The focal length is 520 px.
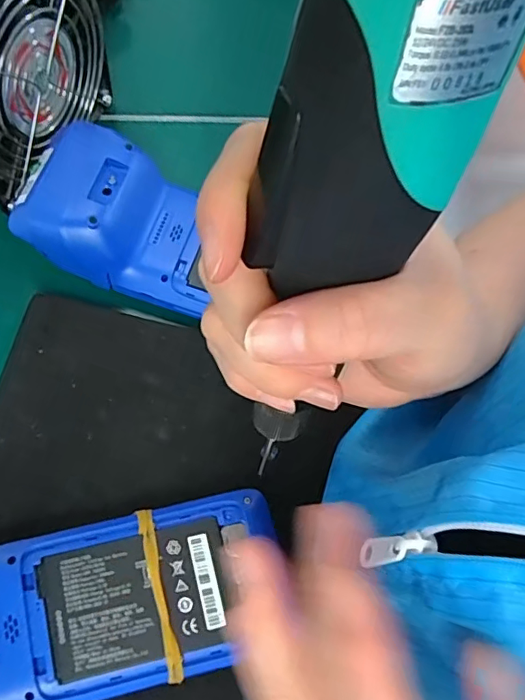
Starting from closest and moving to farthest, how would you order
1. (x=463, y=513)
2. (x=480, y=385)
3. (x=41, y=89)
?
(x=463, y=513)
(x=480, y=385)
(x=41, y=89)

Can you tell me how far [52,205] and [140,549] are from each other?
7.70 inches

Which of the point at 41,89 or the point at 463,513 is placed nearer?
the point at 463,513

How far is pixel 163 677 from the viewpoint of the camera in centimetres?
22.5

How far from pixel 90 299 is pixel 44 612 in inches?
7.33

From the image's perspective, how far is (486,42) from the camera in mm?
103

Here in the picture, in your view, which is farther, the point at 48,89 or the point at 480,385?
the point at 48,89

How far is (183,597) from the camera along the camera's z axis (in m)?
0.238

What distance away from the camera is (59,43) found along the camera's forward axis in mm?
314

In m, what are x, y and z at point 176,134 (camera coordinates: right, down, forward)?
(-0.067, -0.153, 0.399)

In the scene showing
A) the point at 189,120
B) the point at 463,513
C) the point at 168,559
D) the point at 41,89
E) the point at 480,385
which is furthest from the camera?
the point at 189,120

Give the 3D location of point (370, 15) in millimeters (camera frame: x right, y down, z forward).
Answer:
(16, -54, 98)

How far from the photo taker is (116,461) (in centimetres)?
27.9

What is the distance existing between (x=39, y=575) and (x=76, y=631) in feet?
0.106

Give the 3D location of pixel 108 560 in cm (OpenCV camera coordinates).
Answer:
(-7.7, 10.4, 23.9)

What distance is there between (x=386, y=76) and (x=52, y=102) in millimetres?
284

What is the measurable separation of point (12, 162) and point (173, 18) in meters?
0.219

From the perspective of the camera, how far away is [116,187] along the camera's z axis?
1.005 feet

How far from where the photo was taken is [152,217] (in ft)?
1.063

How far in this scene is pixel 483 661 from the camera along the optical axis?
143 mm

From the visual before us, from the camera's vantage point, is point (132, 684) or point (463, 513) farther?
point (132, 684)

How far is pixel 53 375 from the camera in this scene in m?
0.294
